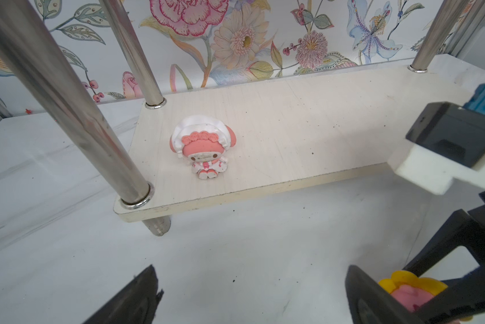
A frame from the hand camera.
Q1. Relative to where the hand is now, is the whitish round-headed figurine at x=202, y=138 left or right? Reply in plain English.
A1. Aligning the TCP with the whitish round-headed figurine at x=202, y=138 requires a shift to the left.

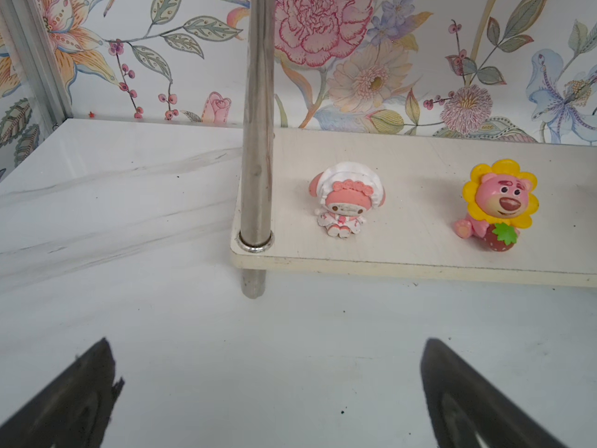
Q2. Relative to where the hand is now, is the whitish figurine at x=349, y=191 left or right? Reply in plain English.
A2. Aligning the TCP with the whitish figurine at x=349, y=191 requires a shift to the right.

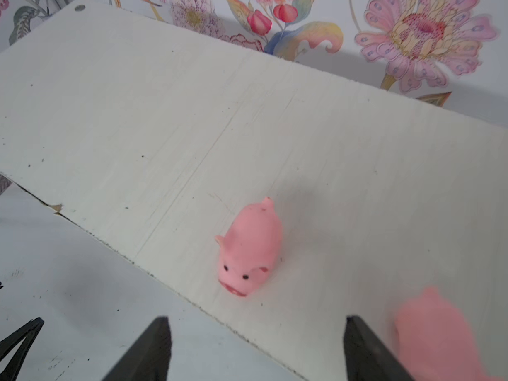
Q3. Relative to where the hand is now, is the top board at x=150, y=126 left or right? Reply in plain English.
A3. Aligning the TCP with the top board at x=150, y=126 requires a shift to the left.

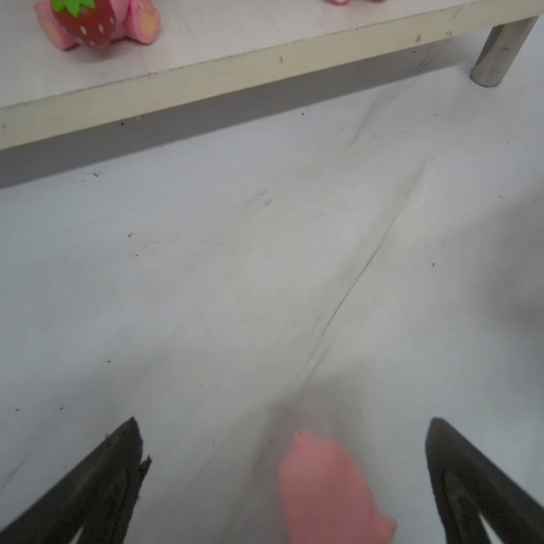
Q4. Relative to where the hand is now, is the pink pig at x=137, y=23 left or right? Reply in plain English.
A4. Aligning the TCP with the pink pig at x=137, y=23 requires a shift to the left.

